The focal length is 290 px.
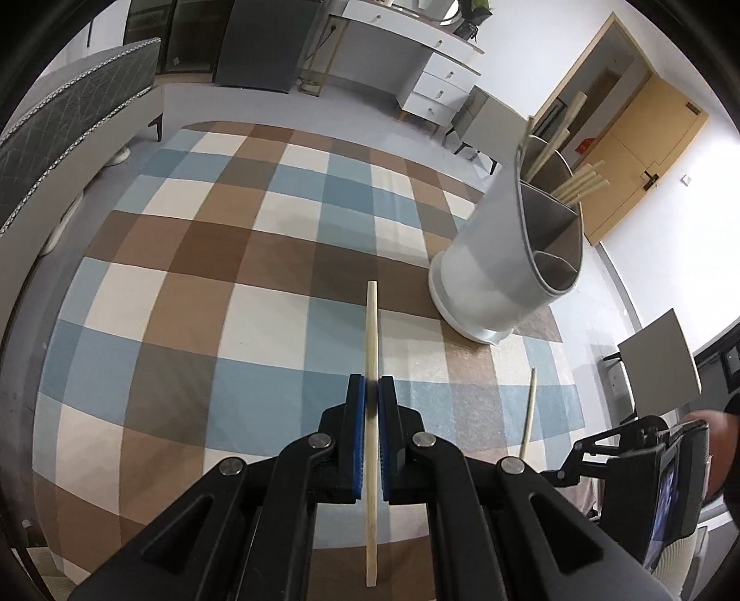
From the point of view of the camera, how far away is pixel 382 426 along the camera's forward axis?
0.097 m

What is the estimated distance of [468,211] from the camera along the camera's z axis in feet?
1.383

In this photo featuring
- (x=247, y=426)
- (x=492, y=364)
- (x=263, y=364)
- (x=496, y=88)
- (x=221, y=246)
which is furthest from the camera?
(x=496, y=88)

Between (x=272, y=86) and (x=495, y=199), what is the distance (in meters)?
1.743

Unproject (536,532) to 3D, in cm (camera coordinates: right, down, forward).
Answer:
(3.8, 4.9, 4.2)

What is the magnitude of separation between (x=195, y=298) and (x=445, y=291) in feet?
0.710

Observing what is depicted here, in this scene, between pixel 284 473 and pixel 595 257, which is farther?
pixel 595 257

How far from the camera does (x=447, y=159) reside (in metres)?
1.454

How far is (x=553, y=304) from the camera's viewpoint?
109.8cm

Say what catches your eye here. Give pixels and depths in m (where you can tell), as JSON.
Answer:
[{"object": "checked tablecloth", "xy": [185, 301], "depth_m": 0.188}, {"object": "grey bed", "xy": [60, 139]}, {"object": "pale wooden chopstick", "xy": [373, 324], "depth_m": 0.132}, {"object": "white divided utensil holder", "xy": [504, 259], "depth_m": 0.195}, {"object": "white dresser", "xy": [416, 60]}, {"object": "wooden door", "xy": [648, 134]}]

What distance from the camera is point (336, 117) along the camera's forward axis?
125.3cm

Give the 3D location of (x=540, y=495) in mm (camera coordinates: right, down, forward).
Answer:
(46, 48, 54)

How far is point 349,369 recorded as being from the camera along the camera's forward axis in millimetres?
214

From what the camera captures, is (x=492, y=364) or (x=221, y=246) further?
(x=492, y=364)

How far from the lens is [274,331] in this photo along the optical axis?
0.206 m

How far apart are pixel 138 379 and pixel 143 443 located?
0.146 ft

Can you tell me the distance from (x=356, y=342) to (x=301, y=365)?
50 mm

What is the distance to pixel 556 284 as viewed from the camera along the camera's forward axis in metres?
0.216
